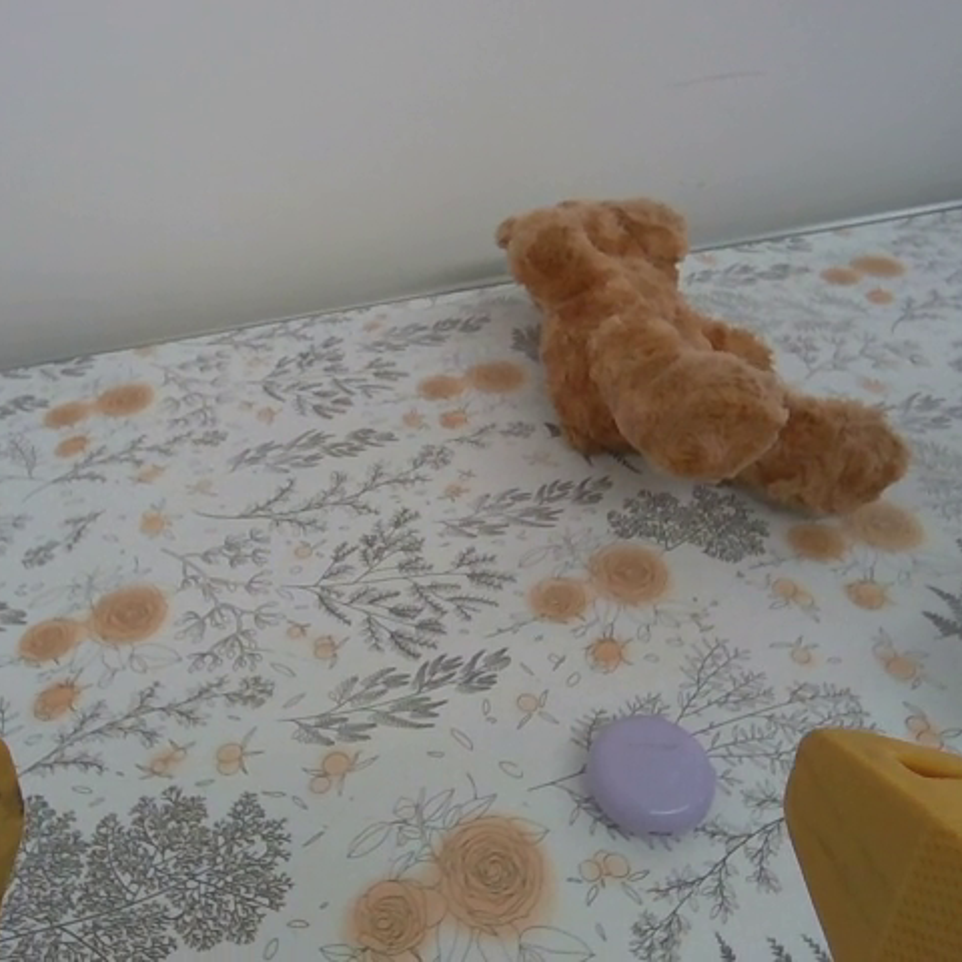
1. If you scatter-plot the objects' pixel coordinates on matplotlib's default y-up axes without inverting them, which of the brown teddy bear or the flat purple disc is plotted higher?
The flat purple disc.
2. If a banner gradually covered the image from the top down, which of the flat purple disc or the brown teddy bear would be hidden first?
The brown teddy bear.
